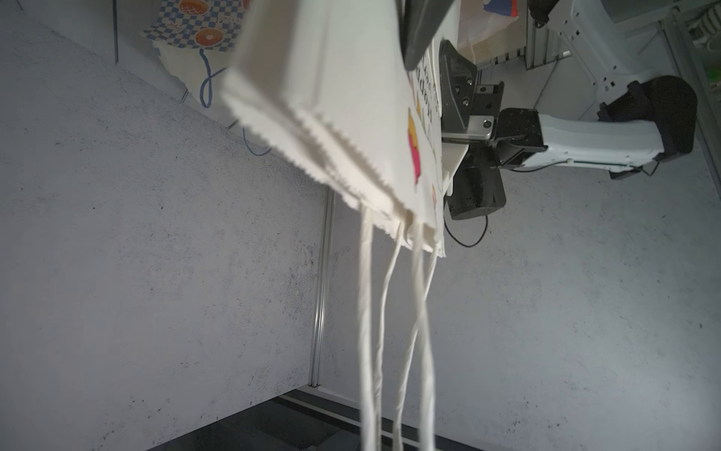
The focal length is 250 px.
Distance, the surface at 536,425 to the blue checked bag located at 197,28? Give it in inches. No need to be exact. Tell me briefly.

Best guess: 38 inches.

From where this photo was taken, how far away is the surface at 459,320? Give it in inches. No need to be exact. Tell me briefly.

26 inches.

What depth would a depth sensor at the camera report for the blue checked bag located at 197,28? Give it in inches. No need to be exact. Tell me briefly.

17 inches.

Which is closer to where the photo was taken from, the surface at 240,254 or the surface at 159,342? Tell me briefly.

The surface at 159,342 is closer to the camera.

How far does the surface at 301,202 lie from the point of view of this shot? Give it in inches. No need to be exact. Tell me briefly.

Estimated at 35 inches.

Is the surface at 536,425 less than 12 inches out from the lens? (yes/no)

No.

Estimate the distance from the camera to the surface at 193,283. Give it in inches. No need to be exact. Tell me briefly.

It's roughly 23 inches from the lens.

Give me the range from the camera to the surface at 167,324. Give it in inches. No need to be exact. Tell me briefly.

Looks like 21 inches.

